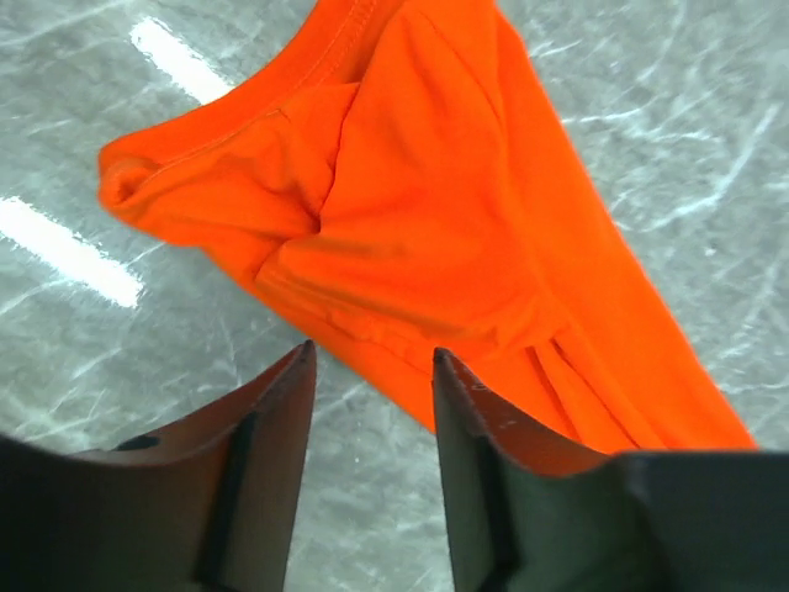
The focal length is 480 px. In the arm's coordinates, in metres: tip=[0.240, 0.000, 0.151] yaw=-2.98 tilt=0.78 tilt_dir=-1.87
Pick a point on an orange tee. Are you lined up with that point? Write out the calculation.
Orange tee: at (390, 185)
Where the gripper would land, going straight down: (291, 290)
Offset right in the picture ~ 0.056 m
Offset up in the picture ~ 0.056 m
Picture right, in the arm's axes = (cos(yaw), sin(yaw)) = (cos(-2.98), sin(-2.98)) = (-0.987, -0.161)
Picture up, in the arm's axes = (-sin(yaw), cos(yaw)) = (0.161, -0.987)
Move = offset right * picture right + offset up * picture up = 0.056 * (-0.987, -0.161) + 0.056 * (0.161, -0.987) = (-0.046, -0.064) m
New position = tip + move = (0.240, 0.000) + (-0.046, -0.064) = (0.194, -0.064) m
Length of the move = sqrt((-0.046)**2 + (-0.064)**2) = 0.079 m
Lined up (within 0.02 m)? 0.079 >= 0.02, so no
